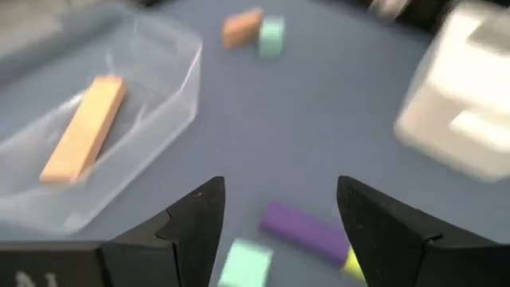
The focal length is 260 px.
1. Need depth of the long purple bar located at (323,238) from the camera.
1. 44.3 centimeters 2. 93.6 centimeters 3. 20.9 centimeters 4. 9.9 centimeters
3
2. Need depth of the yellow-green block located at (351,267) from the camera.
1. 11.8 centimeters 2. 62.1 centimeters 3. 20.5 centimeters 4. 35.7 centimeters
3
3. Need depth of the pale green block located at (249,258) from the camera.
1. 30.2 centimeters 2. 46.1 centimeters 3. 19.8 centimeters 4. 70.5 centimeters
3
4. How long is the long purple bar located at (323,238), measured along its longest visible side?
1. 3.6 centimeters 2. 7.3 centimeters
2
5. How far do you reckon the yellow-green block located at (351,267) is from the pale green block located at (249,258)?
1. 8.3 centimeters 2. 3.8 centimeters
1
